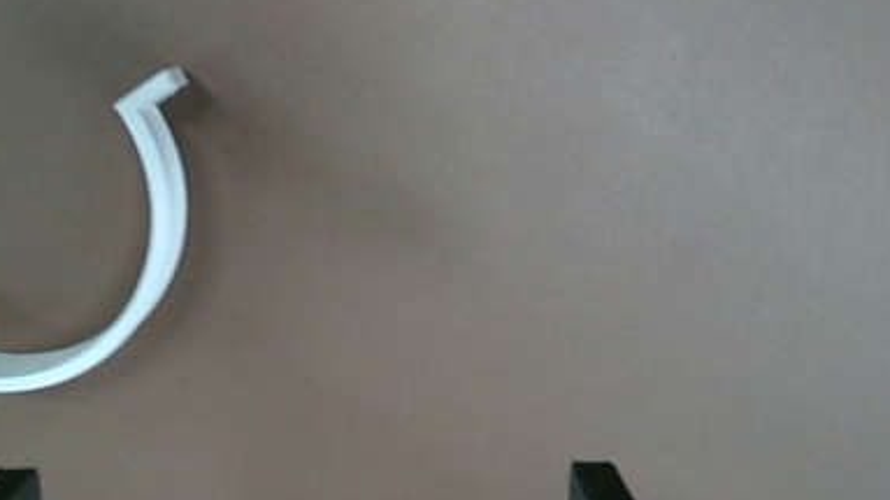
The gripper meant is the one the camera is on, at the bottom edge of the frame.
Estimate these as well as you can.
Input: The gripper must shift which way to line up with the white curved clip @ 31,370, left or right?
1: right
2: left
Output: 2
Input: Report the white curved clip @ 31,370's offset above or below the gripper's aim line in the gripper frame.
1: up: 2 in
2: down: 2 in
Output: 2
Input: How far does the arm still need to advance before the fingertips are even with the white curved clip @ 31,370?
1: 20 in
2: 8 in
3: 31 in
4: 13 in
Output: 2
